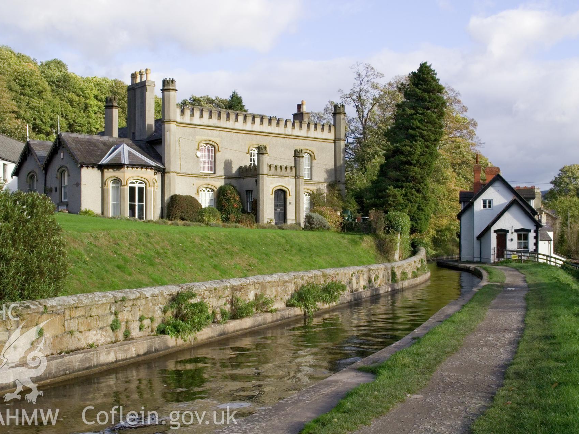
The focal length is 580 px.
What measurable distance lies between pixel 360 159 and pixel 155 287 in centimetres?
4370

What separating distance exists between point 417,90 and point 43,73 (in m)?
45.6

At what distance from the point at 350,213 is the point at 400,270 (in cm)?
1233

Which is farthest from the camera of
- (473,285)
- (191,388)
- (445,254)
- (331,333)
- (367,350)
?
(445,254)

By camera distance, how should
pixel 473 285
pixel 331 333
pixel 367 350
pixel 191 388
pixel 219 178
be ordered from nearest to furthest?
pixel 191 388
pixel 367 350
pixel 331 333
pixel 473 285
pixel 219 178

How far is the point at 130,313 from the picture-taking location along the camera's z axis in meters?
11.5

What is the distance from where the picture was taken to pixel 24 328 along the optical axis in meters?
9.35

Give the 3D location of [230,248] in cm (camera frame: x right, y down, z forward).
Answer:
(-226, 120, 2249)

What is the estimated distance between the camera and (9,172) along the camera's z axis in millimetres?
42929

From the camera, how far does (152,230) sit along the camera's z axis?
67.2ft

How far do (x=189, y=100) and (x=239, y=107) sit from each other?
756 centimetres

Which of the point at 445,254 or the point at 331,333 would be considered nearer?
the point at 331,333

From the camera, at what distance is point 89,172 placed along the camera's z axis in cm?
3420

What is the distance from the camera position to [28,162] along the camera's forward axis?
37.8 metres

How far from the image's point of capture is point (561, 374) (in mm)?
7644

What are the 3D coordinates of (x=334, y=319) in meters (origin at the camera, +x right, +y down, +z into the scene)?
(1.32, 2.99, 17.12)

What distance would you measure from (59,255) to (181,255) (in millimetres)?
8361

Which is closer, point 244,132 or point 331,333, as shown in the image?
point 331,333

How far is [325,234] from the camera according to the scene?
33584mm

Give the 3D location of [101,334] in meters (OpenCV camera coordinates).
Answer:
(-3.48, 2.17, 10.77)

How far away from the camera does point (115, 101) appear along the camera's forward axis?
42941 millimetres

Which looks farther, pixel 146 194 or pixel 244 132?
pixel 244 132

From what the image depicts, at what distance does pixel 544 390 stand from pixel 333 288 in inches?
500
